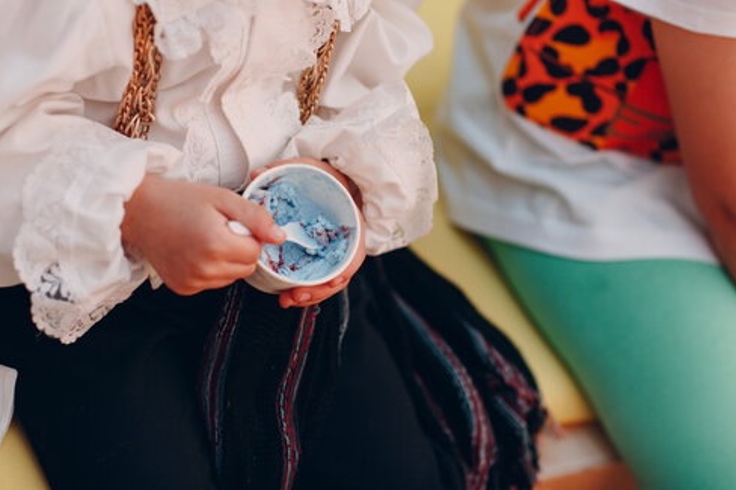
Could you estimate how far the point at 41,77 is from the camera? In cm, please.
Somewhere near 60.5 cm.
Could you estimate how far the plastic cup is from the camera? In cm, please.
Somewhere near 67.1 cm.
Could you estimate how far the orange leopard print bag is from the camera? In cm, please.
Somewhere near 84.3 cm.
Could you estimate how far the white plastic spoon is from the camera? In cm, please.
Somewhere near 65.5 cm.
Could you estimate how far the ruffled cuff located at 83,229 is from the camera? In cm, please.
Somewhere near 60.6 cm.
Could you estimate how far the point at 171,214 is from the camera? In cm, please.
Somewhere near 62.8 cm.
